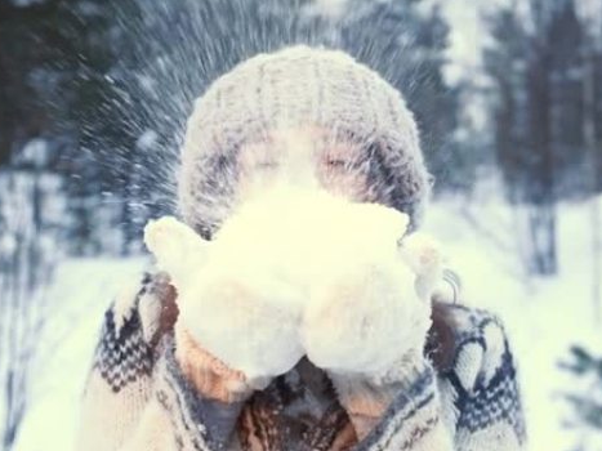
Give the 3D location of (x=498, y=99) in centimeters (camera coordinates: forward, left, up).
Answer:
(1166, -198, 126)

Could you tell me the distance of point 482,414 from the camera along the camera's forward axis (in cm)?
118

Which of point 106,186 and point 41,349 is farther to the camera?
point 41,349

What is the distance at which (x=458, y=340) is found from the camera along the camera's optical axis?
1.19m

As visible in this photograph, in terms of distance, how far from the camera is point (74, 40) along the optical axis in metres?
4.40

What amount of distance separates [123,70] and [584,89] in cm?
935

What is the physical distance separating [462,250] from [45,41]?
5463 millimetres

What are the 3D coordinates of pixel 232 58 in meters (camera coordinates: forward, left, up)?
(1.63, 0.09, 0.23)

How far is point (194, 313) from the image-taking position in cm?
88

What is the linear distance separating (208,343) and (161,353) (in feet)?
0.56

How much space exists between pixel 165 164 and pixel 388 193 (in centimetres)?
39

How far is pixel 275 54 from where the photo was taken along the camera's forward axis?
4.19ft

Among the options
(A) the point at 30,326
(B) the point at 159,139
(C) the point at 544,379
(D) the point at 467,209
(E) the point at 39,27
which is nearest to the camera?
(B) the point at 159,139

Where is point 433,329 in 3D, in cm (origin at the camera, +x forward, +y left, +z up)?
(119, -14, -11)

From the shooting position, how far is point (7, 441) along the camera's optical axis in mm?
4142

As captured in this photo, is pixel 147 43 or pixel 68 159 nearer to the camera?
pixel 147 43

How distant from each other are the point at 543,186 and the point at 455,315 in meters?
8.49

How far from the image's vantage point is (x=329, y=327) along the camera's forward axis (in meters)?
0.84

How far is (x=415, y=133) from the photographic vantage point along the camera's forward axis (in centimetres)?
130

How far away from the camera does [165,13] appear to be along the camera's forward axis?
2622 millimetres

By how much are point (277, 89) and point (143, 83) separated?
2.15ft

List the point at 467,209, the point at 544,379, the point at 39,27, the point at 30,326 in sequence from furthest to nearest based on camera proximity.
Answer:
the point at 467,209 > the point at 544,379 > the point at 39,27 > the point at 30,326

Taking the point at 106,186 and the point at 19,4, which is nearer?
the point at 106,186
